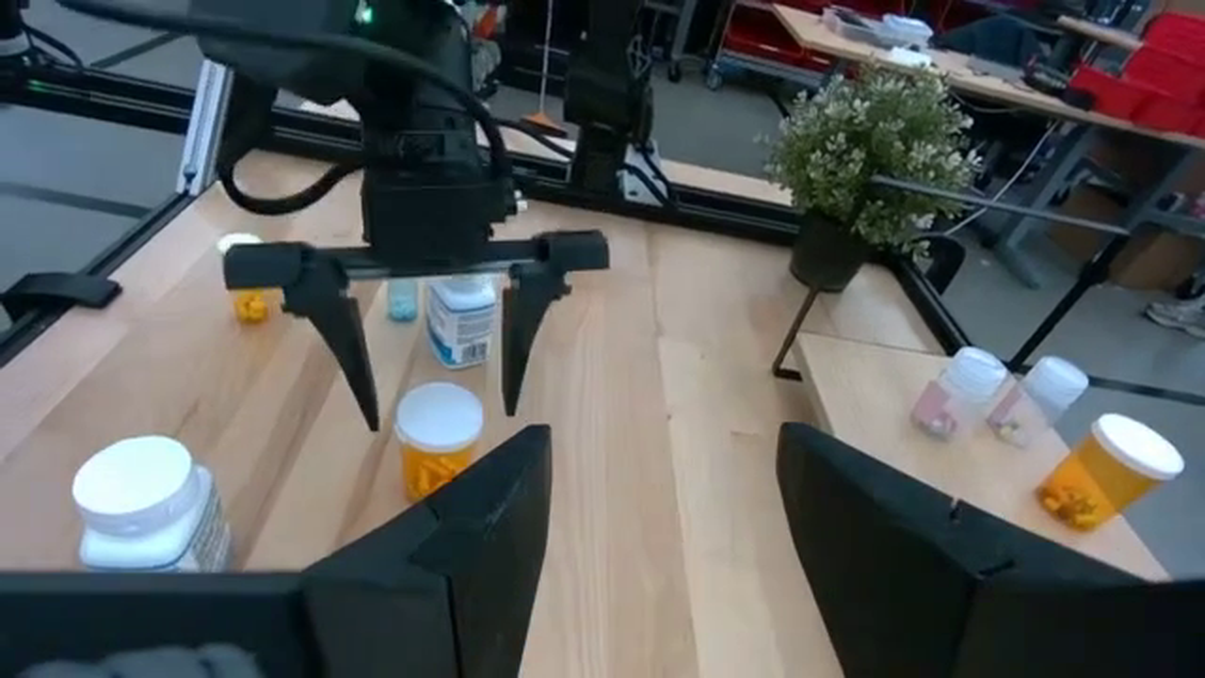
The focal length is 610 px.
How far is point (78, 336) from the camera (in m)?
0.39
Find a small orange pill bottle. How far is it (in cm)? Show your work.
Position in the image: (441, 415)
Edges: (400, 445), (480, 432)
Size in the image = √((480 - 400)² + (445 - 432)²) = 81 px
Actual size ≈ 4.1 cm
Depth = focal length × actual size / size in the image = 610 × 4.1 / 81 = 30.9 cm
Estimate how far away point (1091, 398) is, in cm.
218.7
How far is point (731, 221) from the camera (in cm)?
68.8
